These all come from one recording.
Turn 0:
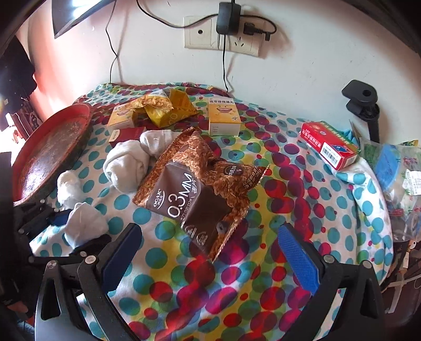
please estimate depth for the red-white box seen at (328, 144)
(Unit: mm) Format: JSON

{"answer_mm": 212}

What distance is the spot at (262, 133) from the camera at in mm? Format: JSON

{"answer_mm": 277}

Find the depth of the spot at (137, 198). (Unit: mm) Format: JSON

{"answer_mm": 177}

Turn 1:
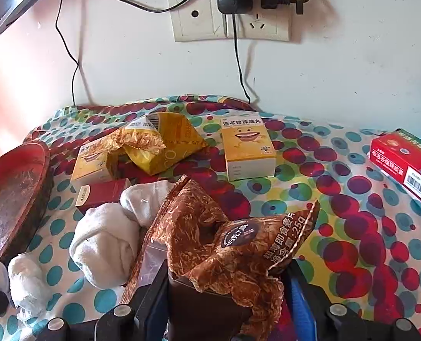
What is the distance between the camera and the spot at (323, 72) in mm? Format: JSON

{"answer_mm": 279}

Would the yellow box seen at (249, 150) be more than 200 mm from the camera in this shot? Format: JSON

{"answer": true}

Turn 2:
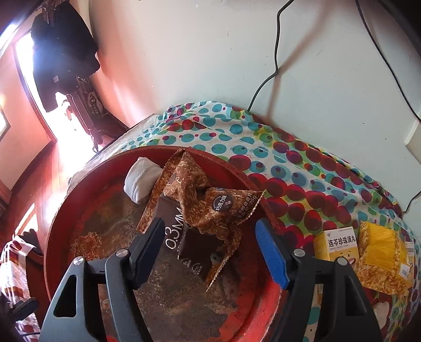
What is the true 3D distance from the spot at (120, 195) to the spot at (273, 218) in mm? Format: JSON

{"answer_mm": 221}

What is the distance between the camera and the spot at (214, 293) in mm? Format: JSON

{"answer_mm": 143}

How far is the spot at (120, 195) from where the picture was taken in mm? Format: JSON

{"answer_mm": 227}

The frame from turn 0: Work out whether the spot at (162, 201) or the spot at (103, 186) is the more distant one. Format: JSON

{"answer": "spot at (103, 186)"}

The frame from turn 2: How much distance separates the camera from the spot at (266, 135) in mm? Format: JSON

{"answer_mm": 283}

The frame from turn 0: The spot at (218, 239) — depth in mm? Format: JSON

{"answer_mm": 145}

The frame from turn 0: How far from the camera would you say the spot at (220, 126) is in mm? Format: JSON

{"answer_mm": 250}

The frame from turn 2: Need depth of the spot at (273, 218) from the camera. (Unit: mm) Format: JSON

{"answer_mm": 154}

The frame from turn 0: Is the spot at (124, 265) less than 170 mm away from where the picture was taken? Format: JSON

{"answer": true}

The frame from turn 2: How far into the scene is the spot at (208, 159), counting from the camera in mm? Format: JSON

{"answer_mm": 207}

